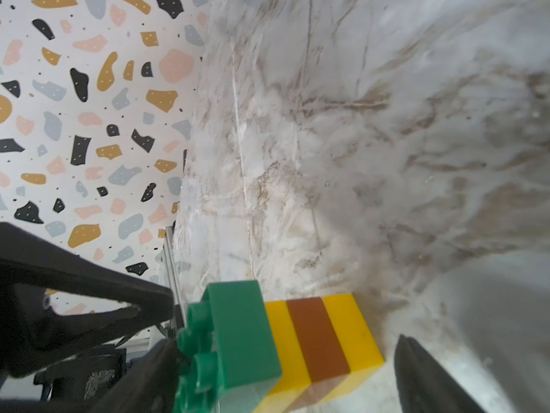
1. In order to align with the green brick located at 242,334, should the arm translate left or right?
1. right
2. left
2. left
